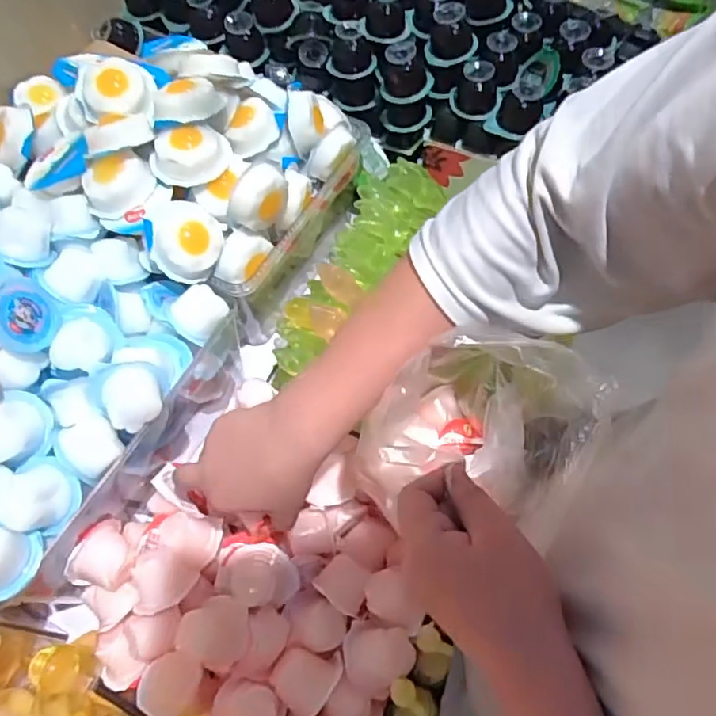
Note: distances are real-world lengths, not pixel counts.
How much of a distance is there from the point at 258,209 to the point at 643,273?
12.90 inches

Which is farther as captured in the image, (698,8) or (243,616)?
(698,8)

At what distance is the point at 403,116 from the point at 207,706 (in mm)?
629

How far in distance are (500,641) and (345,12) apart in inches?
26.57

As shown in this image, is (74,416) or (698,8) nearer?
(74,416)

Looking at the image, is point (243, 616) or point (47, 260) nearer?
point (243, 616)

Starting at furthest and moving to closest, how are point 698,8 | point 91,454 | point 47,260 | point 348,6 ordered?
point 698,8
point 348,6
point 47,260
point 91,454

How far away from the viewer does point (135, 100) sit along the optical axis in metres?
0.577

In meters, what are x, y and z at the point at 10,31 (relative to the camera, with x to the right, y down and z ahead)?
(-0.378, -0.356, 0.662)

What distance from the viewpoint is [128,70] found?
0.573m

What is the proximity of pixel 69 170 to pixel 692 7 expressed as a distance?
866mm

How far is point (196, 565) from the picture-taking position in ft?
1.751

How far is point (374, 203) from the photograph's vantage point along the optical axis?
679mm

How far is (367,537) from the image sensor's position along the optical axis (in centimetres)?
56.6

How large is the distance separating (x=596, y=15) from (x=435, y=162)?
9.62 inches

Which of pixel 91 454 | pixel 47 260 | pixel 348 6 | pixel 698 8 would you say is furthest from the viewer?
pixel 698 8

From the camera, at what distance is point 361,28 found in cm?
67.1

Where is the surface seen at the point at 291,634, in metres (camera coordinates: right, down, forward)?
(-0.057, 0.235, 0.517)

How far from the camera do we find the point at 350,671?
484 mm

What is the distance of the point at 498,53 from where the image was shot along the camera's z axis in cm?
66.9

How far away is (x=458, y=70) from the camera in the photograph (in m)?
0.663

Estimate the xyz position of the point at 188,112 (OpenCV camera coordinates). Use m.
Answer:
(-0.151, -0.220, 0.544)
